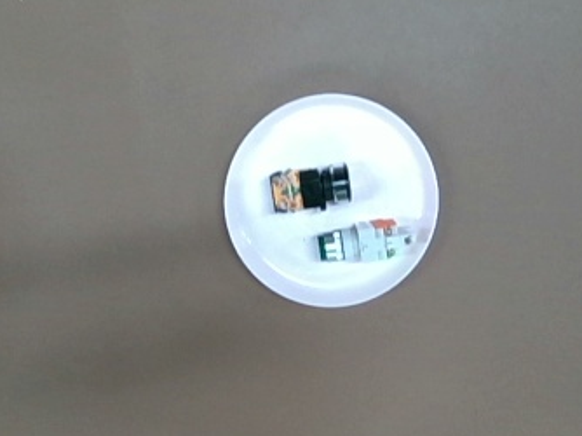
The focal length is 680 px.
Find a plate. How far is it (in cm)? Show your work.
Position in the image: (316, 286)
Edge pixels: (223, 201), (438, 201)
Apparent size = 438 - 223 = 215 px
True size ~ 18.7 cm
Distance from the camera = focal length * true size / apparent size = 680 * 18.7 / 215 = 59.1 cm
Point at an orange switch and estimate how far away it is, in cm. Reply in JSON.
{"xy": [307, 187], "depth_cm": 59.0}
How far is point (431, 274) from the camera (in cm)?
60.9
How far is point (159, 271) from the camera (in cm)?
61.6
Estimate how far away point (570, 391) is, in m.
0.624
